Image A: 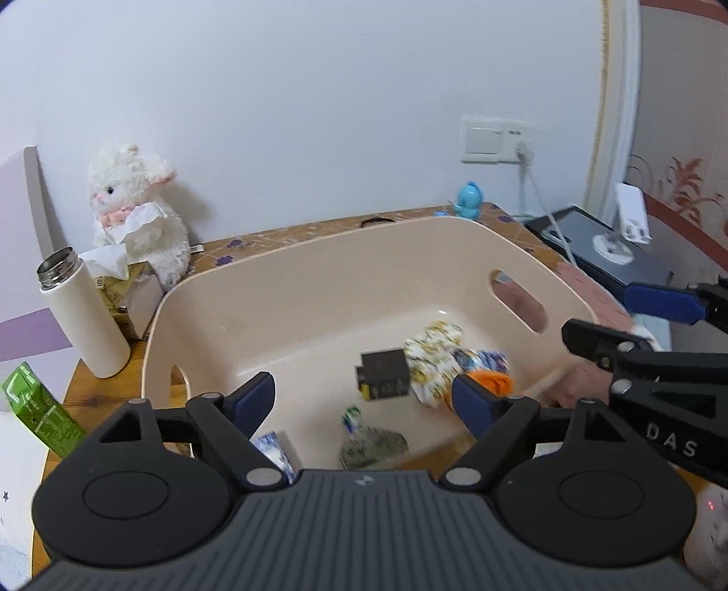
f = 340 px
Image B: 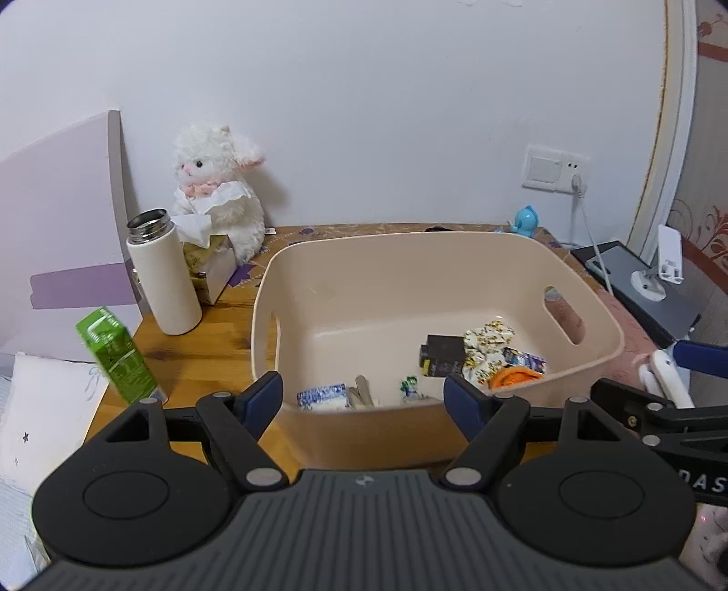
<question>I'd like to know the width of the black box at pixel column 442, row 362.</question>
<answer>approximately 4.6 centimetres</answer>
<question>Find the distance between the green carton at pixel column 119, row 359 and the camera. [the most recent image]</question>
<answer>approximately 24.0 centimetres</answer>
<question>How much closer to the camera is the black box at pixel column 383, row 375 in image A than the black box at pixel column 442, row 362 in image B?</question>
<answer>4.5 centimetres</answer>
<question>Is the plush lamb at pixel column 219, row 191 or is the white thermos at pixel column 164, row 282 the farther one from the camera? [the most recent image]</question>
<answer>the plush lamb</answer>
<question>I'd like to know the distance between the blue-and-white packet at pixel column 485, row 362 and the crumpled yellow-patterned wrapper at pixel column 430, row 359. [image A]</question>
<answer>approximately 5.0 centimetres</answer>
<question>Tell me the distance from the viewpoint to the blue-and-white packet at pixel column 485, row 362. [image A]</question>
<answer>approximately 28.6 centimetres</answer>
